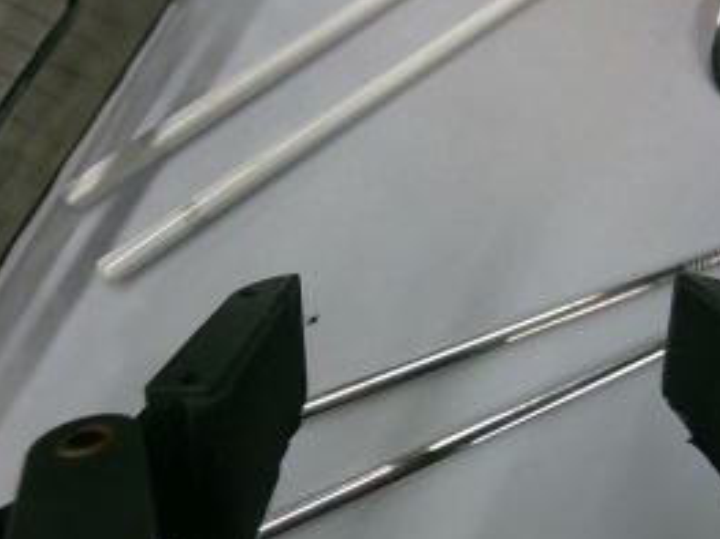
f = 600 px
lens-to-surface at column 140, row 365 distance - 7.2 inches.
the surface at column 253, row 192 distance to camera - 7.3 inches.
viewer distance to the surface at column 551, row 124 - 6.8 inches.
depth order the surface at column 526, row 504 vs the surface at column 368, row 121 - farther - The surface at column 368, row 121.
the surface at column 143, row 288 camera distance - 7.3 inches.
